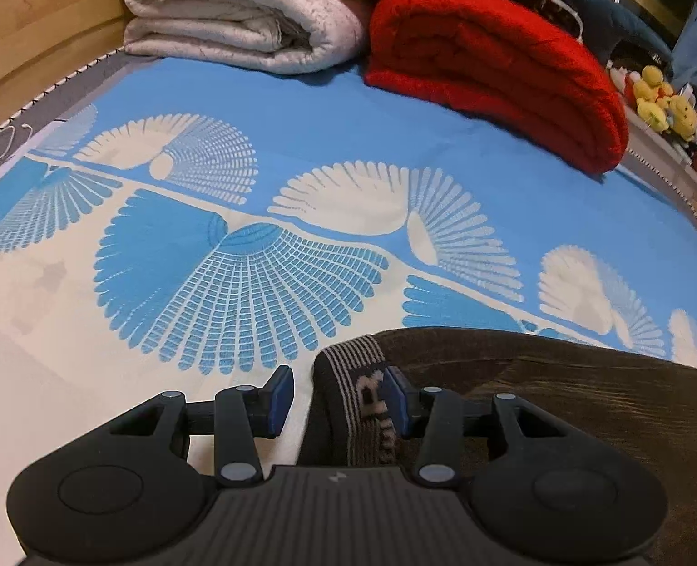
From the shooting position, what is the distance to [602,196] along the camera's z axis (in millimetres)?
516

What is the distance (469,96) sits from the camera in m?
0.513

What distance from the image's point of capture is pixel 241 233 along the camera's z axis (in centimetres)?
28.4

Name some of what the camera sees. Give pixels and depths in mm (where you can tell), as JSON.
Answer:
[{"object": "folded grey quilt", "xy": [239, 28], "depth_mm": 460}, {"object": "brown corduroy pants", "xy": [575, 406]}, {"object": "bed sheet", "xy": [304, 124], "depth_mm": 411}, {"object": "red blanket", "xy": [508, 74], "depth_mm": 452}]

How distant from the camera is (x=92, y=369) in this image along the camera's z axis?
0.187m

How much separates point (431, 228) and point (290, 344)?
18.7 cm

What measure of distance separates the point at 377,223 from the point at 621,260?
409mm

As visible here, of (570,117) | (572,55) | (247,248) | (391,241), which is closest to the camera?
(247,248)

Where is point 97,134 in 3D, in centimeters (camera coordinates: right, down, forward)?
(-34.7, -21.1, 34.3)

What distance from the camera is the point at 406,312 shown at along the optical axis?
0.269m

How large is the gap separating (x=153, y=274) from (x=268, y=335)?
0.110 meters

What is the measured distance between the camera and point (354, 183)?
13.87 inches

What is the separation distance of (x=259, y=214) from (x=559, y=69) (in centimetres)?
52.9

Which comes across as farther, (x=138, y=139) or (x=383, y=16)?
(x=383, y=16)

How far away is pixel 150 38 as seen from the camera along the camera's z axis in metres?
0.495

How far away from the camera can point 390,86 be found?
525 mm

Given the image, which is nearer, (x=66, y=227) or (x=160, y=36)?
(x=66, y=227)

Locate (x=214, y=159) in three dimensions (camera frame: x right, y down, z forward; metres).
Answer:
(-0.148, -0.139, 0.340)
